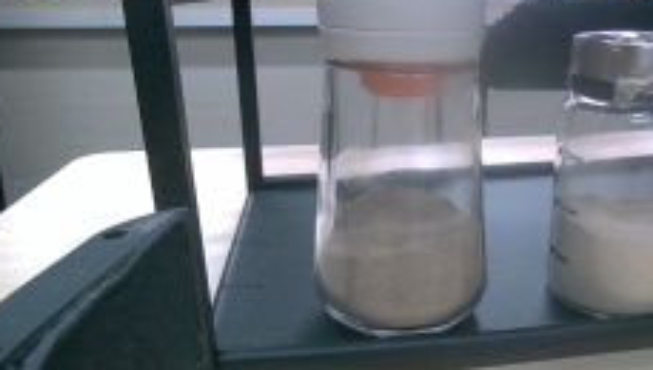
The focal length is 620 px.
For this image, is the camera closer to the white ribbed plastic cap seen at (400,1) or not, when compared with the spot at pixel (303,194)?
Yep
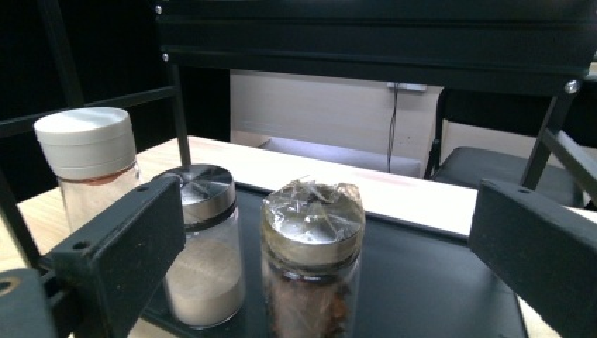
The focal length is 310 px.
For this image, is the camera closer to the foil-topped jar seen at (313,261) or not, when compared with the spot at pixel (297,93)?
Yep
